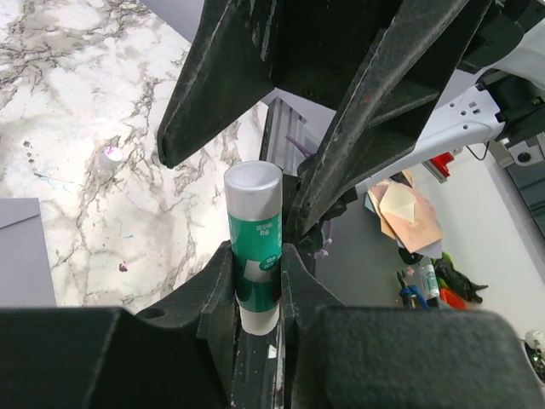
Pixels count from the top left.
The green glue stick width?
1.8 cm

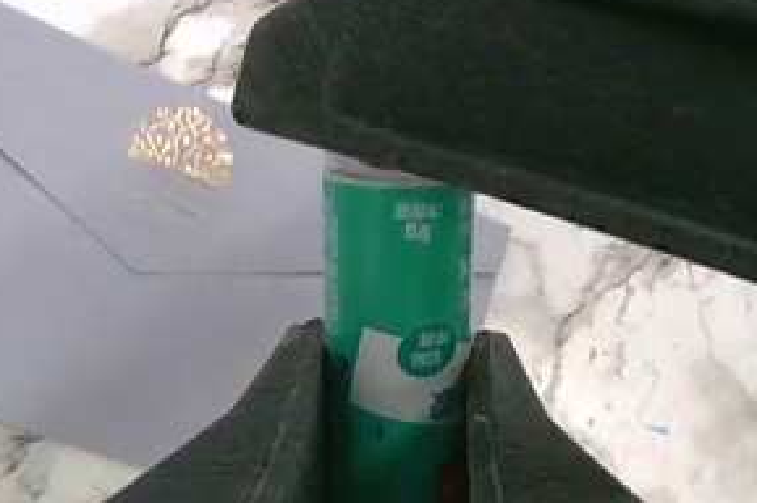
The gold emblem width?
2.9 cm

